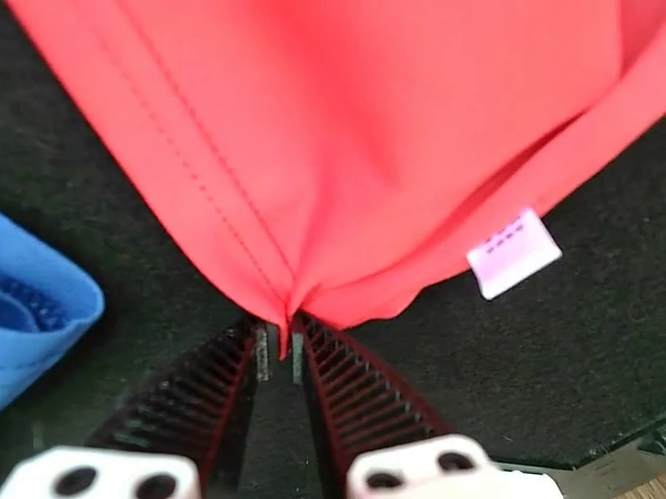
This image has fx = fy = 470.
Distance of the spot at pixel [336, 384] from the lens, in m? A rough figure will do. 0.10
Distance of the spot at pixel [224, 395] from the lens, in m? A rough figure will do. 0.09
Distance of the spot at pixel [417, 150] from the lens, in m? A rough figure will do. 0.11
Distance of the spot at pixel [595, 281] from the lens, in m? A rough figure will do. 0.13
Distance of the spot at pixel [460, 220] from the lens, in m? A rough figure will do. 0.12
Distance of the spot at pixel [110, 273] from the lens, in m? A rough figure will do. 0.12
